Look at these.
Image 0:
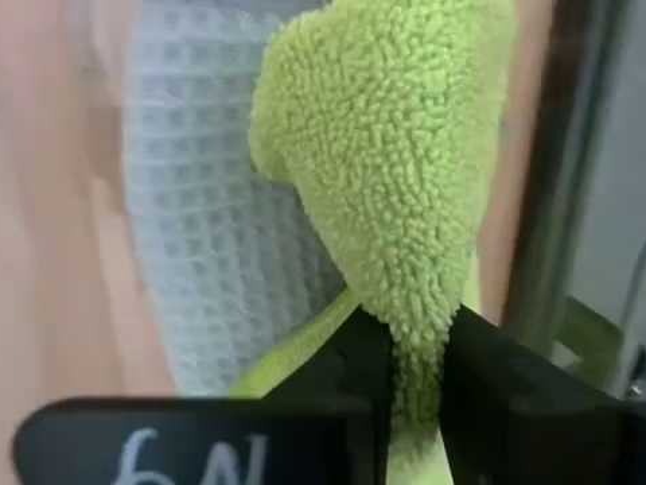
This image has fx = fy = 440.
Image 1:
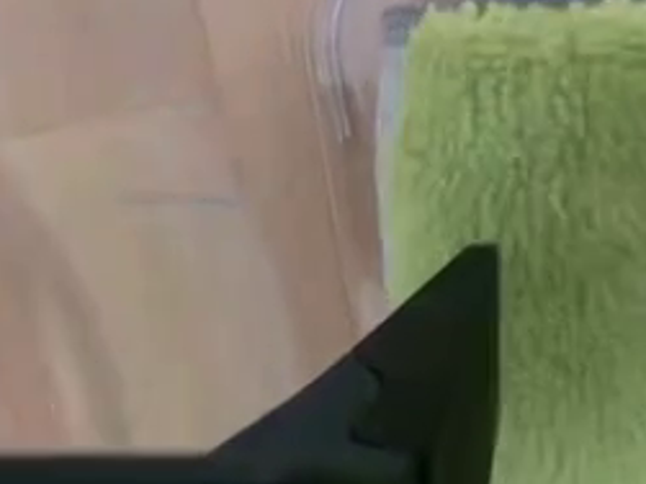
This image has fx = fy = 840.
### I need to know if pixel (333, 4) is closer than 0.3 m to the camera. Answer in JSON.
{"answer": true}

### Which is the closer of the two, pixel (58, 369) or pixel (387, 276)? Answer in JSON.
{"answer": "pixel (387, 276)"}

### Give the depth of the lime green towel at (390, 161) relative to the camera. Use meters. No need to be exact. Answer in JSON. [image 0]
{"answer_m": 0.08}

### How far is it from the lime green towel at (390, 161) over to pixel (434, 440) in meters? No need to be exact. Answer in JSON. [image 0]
{"answer_m": 0.05}

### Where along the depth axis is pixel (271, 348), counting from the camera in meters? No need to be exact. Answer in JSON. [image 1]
{"answer_m": 0.18}

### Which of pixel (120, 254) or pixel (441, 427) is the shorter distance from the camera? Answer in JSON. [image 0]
{"answer": "pixel (441, 427)"}

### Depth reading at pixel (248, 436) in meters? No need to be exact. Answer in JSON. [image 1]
{"answer_m": 0.07}

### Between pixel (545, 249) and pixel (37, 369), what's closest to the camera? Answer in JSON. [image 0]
{"answer": "pixel (37, 369)"}

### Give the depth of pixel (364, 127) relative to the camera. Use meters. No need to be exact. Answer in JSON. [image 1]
{"answer_m": 0.16}

